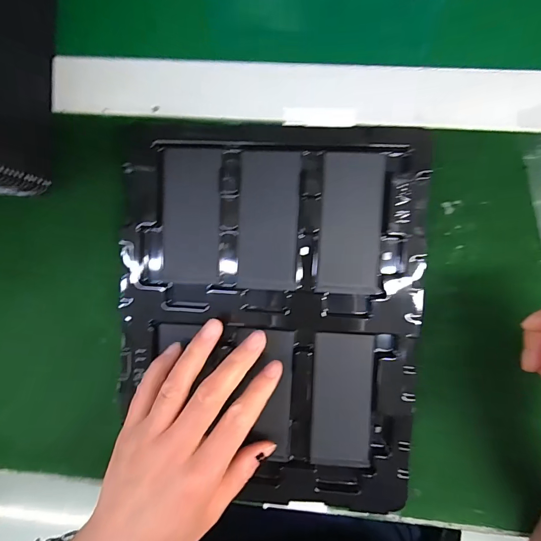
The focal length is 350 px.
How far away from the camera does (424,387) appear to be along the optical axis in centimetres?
26.7

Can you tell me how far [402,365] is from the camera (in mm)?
250

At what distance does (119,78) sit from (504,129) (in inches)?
11.07

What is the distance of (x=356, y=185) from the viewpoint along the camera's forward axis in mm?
246

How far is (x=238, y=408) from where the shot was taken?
22.6cm

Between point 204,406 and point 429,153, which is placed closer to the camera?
point 204,406

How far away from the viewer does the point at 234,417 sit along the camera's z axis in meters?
0.224

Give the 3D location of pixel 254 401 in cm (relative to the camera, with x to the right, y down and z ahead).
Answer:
(-1.1, 8.6, 23.0)

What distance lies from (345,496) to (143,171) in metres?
0.282

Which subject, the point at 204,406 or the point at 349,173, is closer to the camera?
the point at 204,406

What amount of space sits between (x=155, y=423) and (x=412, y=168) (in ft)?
0.783

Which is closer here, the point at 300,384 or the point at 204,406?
the point at 204,406

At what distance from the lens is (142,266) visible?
0.266 metres

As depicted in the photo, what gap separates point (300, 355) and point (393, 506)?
0.127 metres

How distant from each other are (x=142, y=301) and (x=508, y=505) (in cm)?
30.5

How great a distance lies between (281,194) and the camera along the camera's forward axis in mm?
252

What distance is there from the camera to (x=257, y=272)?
0.260 m

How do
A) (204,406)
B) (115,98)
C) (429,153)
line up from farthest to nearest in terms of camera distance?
(115,98) → (429,153) → (204,406)

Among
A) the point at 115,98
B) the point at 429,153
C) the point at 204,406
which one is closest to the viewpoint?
the point at 204,406

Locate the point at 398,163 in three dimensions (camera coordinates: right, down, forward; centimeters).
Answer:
(8.8, -7.3, 24.0)

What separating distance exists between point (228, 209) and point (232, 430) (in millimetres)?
151

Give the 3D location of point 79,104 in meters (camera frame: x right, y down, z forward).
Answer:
(-0.145, -0.126, 0.264)

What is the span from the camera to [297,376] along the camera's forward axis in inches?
10.23
